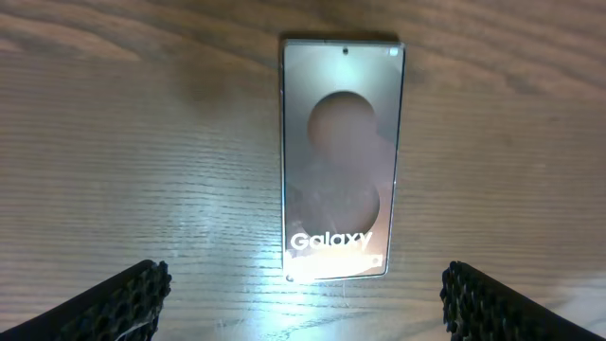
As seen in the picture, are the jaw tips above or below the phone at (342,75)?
below

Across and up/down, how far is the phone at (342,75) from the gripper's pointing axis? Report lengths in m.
0.023 m to the right and 0.042 m up

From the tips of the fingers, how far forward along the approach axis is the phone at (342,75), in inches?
4.9 in

